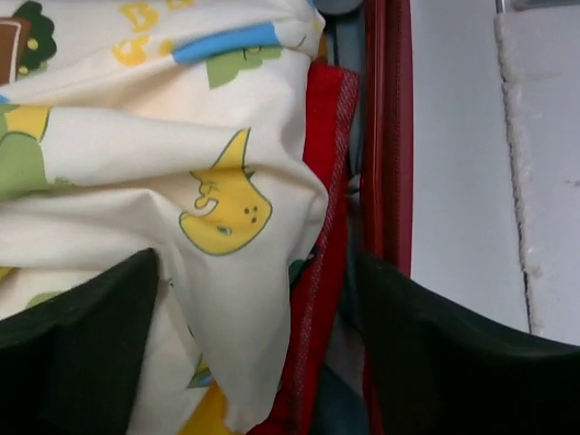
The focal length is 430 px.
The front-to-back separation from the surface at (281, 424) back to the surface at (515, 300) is 11.3 centimetres.
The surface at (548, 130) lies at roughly 29.4 centimetres from the camera.
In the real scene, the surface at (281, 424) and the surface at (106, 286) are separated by 11.2 centimetres, point to point.
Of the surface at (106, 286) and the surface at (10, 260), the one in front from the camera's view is the surface at (106, 286).
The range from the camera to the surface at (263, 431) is 18.0 centimetres.
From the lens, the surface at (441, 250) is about 29.1 centimetres away.
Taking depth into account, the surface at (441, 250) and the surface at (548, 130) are 11.0 centimetres apart.
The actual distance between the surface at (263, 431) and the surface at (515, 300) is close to 20.4 centimetres.
